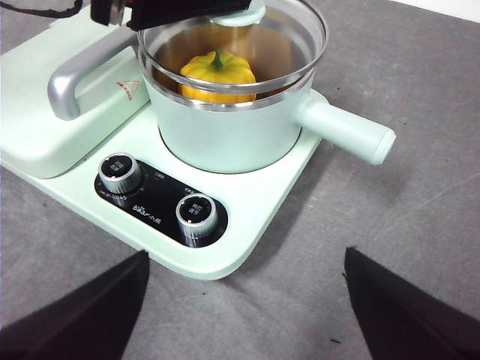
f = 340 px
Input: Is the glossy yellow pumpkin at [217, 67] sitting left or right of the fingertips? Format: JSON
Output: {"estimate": "left"}
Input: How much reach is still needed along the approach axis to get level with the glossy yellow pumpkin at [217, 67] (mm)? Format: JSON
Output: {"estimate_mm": 253}
